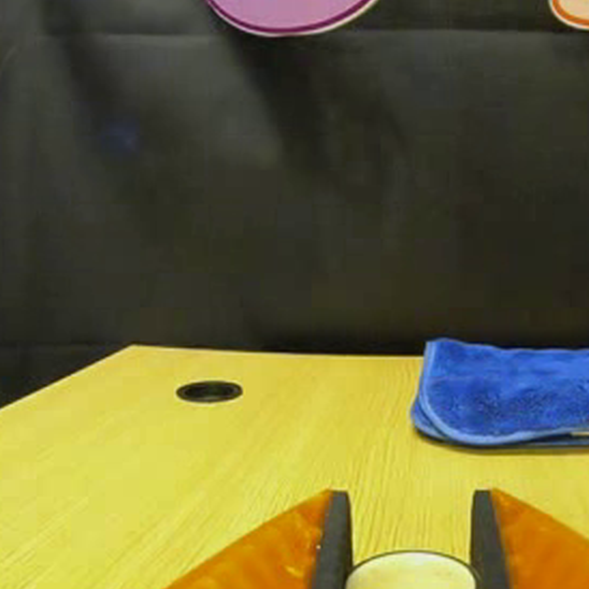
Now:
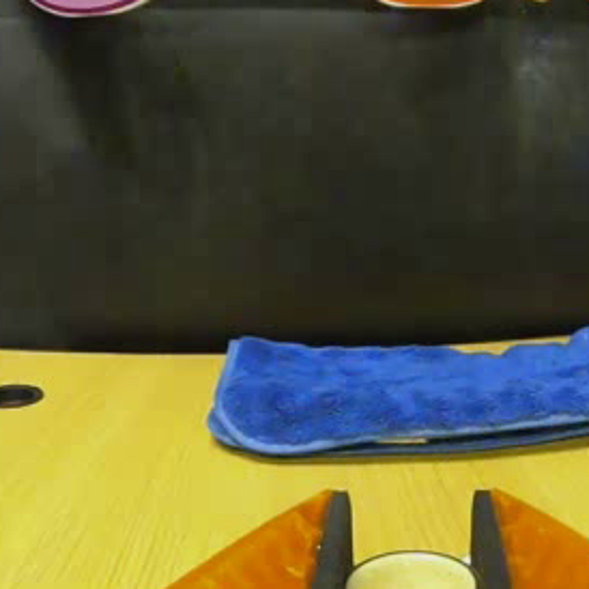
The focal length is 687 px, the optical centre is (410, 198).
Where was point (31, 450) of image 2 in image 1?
[238, 441]
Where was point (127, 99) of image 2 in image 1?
[325, 115]
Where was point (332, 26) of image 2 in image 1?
[519, 47]
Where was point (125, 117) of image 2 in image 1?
[325, 131]
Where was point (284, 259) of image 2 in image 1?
[477, 267]
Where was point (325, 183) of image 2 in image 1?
[517, 196]
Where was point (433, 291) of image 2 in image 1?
out of view
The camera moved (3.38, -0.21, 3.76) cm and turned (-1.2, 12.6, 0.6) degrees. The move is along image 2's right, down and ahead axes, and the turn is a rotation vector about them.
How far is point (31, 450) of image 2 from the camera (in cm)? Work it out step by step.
Same point in image 1: (238, 441)
Lens distortion: too large to triangulate
Depth by eye ≈ 34.9 cm
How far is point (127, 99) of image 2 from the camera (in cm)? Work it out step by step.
Same point in image 1: (325, 115)
Lens distortion: too large to triangulate
Depth by eye ≈ 57.6 cm
